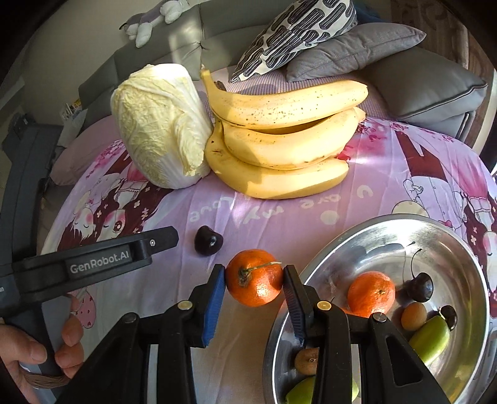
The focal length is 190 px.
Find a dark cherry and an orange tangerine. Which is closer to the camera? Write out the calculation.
Dark cherry: at (208, 241), depth ≈ 18.2 cm
Orange tangerine: at (255, 277), depth ≈ 10.5 cm
Depths: 10.5 < 18.2
Closer: orange tangerine
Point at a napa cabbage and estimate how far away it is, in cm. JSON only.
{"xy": [161, 124], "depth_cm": 14.9}
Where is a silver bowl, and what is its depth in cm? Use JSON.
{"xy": [357, 236], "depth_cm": 14.1}
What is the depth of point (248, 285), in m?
0.105
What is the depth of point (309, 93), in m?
0.152
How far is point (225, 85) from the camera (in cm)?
44.9
